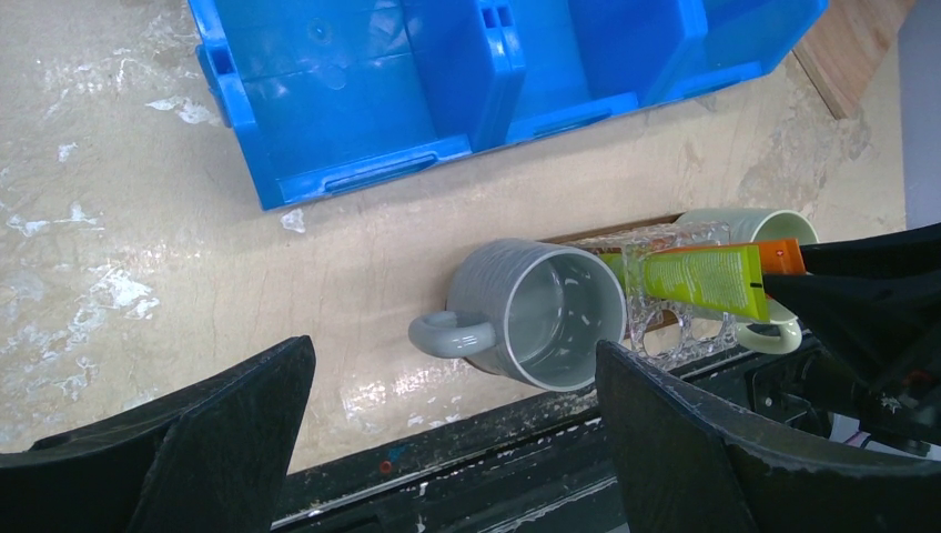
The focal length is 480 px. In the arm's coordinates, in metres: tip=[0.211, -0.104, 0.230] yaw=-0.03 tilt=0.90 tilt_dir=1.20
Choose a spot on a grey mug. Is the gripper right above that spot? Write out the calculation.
Grey mug: at (534, 308)
Going straight down, the gripper lands at: (348, 298)
Error right in the picture ~ 0.137 m
Error up in the picture ~ -0.008 m
Picture right, in the arm's axes = (cos(yaw), sin(yaw)) = (cos(-0.03), sin(-0.03)) = (1.000, -0.030)
Picture up, in the arm's axes = (-sin(yaw), cos(yaw)) = (0.030, 1.000)
Move = error right * picture right + error up * picture up = 0.137 * (1.000, -0.030) + (-0.008) * (0.030, 1.000) = (0.137, -0.012) m
New position = tip + move = (0.211, -0.104) + (0.137, -0.012) = (0.348, -0.116) m
Length of the move = sqrt(0.137**2 + (-0.012)**2) = 0.138 m
Lined up (within 0.02 m)? 0.138 >= 0.02, so no
